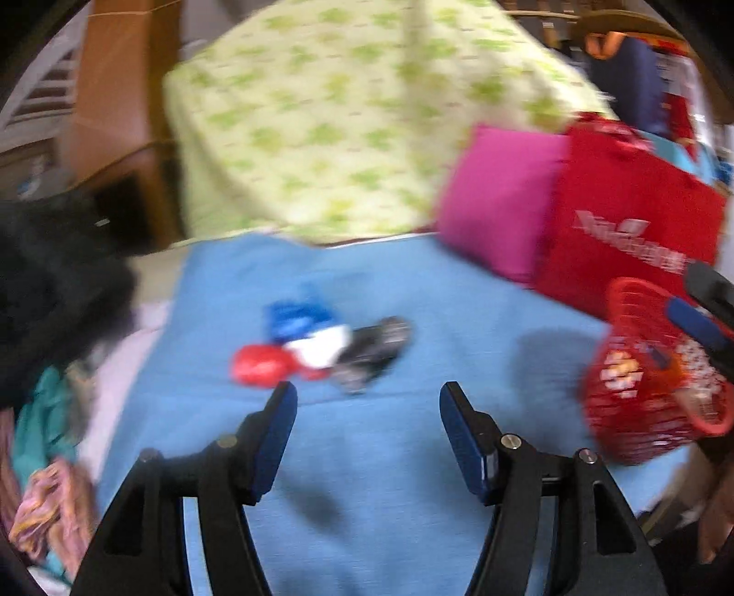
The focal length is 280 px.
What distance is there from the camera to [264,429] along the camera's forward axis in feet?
0.26

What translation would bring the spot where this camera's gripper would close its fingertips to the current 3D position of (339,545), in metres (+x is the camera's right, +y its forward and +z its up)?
(-0.023, 0.053, -0.167)

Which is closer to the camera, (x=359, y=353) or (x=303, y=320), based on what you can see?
(x=359, y=353)

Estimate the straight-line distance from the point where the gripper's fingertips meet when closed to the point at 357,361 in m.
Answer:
0.20

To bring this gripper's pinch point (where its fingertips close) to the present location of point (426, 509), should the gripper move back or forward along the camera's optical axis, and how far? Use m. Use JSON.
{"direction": "forward", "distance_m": 0.077}

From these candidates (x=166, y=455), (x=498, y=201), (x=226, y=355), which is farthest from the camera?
(x=498, y=201)

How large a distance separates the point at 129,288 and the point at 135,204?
41.8cm

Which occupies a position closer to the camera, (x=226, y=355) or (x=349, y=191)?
(x=226, y=355)

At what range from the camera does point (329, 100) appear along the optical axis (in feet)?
2.60

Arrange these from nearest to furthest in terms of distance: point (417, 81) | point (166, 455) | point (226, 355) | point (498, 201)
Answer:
point (166, 455)
point (226, 355)
point (498, 201)
point (417, 81)

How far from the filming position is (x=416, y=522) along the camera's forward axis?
198 millimetres

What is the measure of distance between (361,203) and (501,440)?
0.90 metres

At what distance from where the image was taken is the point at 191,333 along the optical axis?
1.518 feet

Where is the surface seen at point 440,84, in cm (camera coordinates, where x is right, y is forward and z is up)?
(22.9, 63.3, 71.2)

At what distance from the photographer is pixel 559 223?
38.8 cm

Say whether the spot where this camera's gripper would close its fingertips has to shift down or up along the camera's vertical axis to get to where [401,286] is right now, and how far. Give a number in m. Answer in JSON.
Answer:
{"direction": "up", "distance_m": 0.089}

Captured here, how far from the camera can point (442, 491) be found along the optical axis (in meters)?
0.22

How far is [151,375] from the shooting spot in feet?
1.21

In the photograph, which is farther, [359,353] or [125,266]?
[125,266]

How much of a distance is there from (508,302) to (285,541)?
493 mm

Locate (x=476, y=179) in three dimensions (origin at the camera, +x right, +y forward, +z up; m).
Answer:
(0.261, 0.576, 0.320)

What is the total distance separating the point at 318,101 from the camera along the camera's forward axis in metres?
0.79

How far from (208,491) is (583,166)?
53.2cm

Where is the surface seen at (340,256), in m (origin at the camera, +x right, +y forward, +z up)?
(-0.065, 0.696, 0.145)

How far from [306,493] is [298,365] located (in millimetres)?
176

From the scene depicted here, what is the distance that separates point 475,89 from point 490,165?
31.7cm

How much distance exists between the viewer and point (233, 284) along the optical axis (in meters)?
0.58
